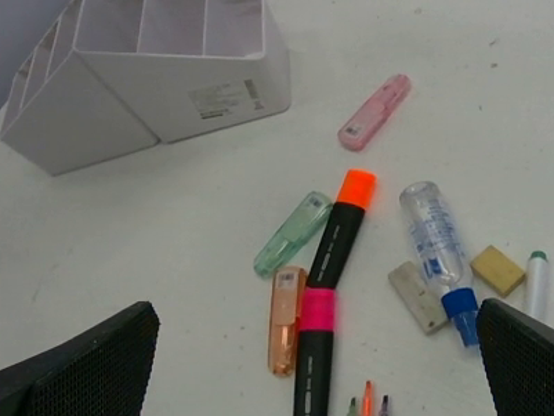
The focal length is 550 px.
Prompt: Nearer to camera: the orange-capped black marker located at (339, 230), or the point located at (187, 91)?
Response: the orange-capped black marker

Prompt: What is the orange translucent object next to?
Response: The pink-capped black marker

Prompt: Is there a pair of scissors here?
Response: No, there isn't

Prompt: How far off is the blue cap located at (460, 303) from whoever took this picture? In centimeters, please. Roughly is fine.
Response: 35 cm

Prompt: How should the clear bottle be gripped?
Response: Gently, around its body

